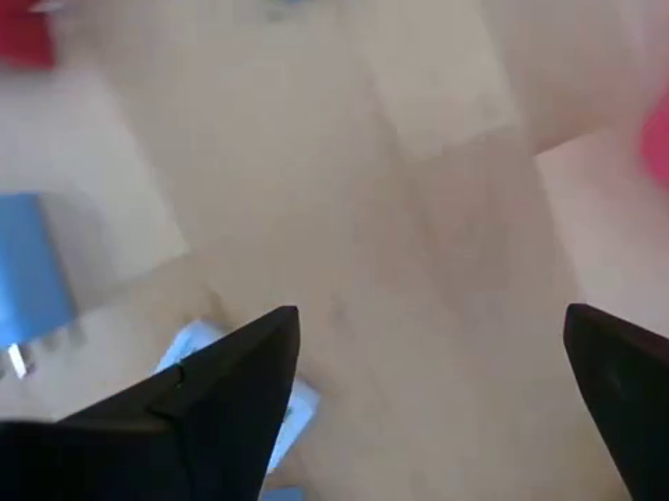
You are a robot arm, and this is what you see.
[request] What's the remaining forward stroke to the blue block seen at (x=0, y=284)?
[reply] 5 cm along the approach axis.
